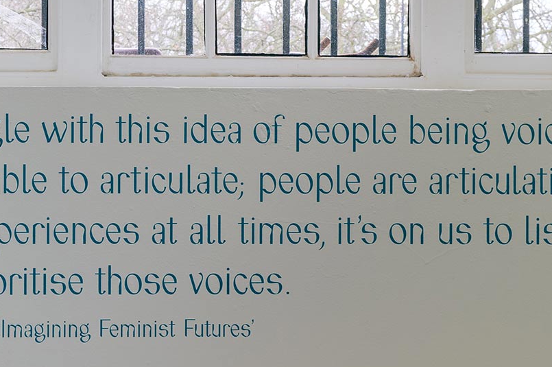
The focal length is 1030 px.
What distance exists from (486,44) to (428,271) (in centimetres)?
81

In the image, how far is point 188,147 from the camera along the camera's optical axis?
2888mm

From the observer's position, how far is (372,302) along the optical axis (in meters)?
2.88

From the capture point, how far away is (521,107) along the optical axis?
9.49ft

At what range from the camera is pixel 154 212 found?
2.89 meters

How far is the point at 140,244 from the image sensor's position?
9.47 feet

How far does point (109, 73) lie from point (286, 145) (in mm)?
668

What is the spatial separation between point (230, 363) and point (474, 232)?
2.57 ft

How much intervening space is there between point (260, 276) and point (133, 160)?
19.0 inches

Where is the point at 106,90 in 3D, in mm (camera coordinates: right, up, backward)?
(-470, 258, -2873)

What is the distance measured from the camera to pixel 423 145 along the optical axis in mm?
2887

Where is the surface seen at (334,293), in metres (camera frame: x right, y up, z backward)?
(0.16, -0.31, -2.89)

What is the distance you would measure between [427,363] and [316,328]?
13.0 inches

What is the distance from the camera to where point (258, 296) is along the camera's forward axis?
2.89m

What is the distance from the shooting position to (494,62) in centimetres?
321

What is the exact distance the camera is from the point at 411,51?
10.6 feet

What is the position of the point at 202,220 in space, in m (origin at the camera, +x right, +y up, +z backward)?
(-0.21, -0.10, -2.89)

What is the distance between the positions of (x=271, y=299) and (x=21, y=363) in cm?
72
